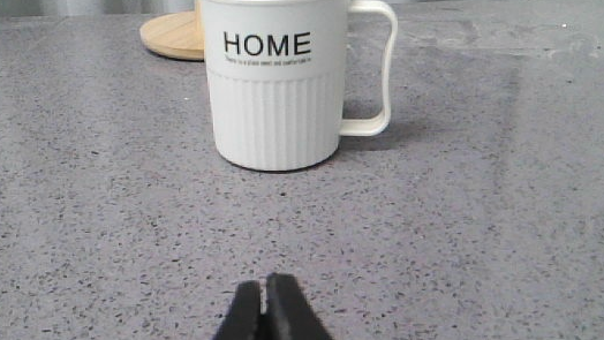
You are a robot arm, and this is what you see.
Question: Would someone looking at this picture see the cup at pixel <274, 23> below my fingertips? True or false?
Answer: false

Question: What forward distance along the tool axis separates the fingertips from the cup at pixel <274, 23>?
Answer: approximately 16.8 cm

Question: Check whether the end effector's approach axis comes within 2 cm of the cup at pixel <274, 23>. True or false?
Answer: false

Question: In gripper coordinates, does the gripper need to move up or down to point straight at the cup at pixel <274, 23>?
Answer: up

